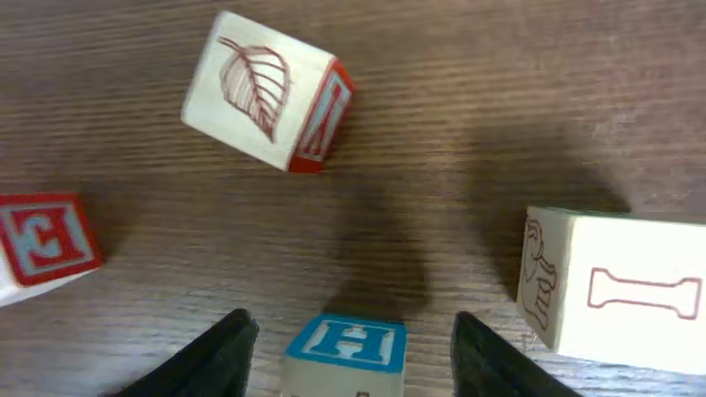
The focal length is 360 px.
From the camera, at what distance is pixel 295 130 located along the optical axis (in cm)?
8.7

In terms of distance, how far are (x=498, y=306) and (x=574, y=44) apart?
8.1 centimetres

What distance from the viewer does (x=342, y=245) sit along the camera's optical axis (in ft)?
0.387

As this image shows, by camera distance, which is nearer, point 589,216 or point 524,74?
point 589,216

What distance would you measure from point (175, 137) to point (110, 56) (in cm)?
4.1

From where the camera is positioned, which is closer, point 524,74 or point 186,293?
point 524,74

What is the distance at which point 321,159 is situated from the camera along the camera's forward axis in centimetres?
11.2

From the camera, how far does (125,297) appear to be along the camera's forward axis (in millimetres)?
134

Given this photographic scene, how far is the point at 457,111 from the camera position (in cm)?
11.1

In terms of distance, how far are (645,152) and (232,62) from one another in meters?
0.117

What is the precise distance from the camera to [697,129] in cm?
9.9

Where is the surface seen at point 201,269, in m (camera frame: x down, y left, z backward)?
(0.026, 0.053, -0.128)

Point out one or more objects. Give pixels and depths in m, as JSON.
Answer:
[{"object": "large pale block", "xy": [618, 291], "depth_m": 0.073}, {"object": "red-faced block", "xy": [39, 243], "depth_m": 0.113}]

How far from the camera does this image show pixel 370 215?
0.381 ft

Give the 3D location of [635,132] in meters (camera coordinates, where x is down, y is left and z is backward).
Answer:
(-0.019, -0.083, -0.102)

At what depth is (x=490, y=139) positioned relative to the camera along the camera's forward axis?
0.359 feet

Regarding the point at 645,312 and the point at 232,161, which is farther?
the point at 232,161

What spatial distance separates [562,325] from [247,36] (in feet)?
0.321
